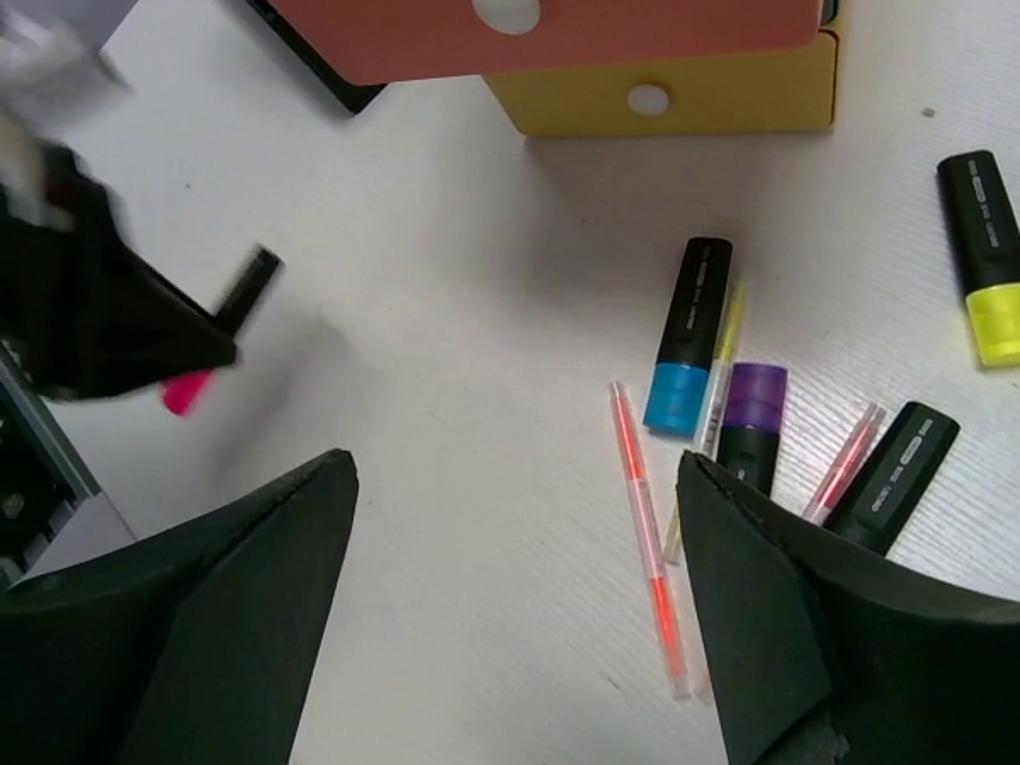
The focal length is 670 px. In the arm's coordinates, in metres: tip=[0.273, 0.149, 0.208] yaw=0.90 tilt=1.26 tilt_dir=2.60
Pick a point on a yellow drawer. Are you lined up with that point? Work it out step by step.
Yellow drawer: at (680, 102)
Where the gripper would land if lowered vertically: (673, 557)
Offset right in the image ≈ 0.024 m
Offset up in the image ≈ 0.232 m
Image right, in the arm's axes = (cos(yaw), sin(yaw)) = (cos(0.90), sin(0.90)) = (0.622, 0.783)
Image up, in the arm's axes = (-sin(yaw), cos(yaw)) = (-0.783, 0.622)
Move = offset right * image right + offset up * image up = 0.024 * (0.622, 0.783) + 0.232 * (-0.783, 0.622) = (-0.167, 0.163) m
Target = tip + move = (0.273, 0.149) + (-0.167, 0.163) = (0.106, 0.312) m
Length of the move = sqrt((-0.167)^2 + 0.163^2) = 0.233 m
Lined up (within 0.02 m)? 0.233 >= 0.02, so no
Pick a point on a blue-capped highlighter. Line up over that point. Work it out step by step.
Blue-capped highlighter: at (689, 340)
Where the gripper would land if lowered vertically: (673, 557)
Offset right in the image ≈ 0.016 m
Offset up in the image ≈ 0.103 m
Image right, in the arm's axes = (cos(yaw), sin(yaw)) = (cos(0.90), sin(0.90)) = (0.622, 0.783)
Image up, in the arm's axes = (-sin(yaw), cos(yaw)) = (-0.783, 0.622)
Move = offset right * image right + offset up * image up = 0.016 * (0.622, 0.783) + 0.103 * (-0.783, 0.622) = (-0.071, 0.077) m
Target = tip + move = (0.273, 0.149) + (-0.071, 0.077) = (0.202, 0.226) m
Length of the move = sqrt((-0.071)^2 + 0.077^2) = 0.105 m
Lined up before moving (within 0.02 m)? 0.105 >= 0.02, so no
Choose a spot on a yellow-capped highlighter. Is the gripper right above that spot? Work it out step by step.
Yellow-capped highlighter: at (995, 264)
Where the gripper would land if lowered vertically: (673, 557)
Offset right in the image ≈ 0.153 m
Offset up in the image ≈ 0.120 m
Image right, in the arm's axes = (cos(yaw), sin(yaw)) = (cos(0.90), sin(0.90)) = (0.622, 0.783)
Image up, in the arm's axes = (-sin(yaw), cos(yaw)) = (-0.783, 0.622)
Move = offset right * image right + offset up * image up = 0.153 * (0.622, 0.783) + 0.120 * (-0.783, 0.622) = (0.001, 0.194) m
Target = tip + move = (0.273, 0.149) + (0.001, 0.194) = (0.274, 0.343) m
Length of the move = sqrt(0.001^2 + 0.194^2) = 0.194 m
Lined up (within 0.02 m)? 0.194 >= 0.02, so no
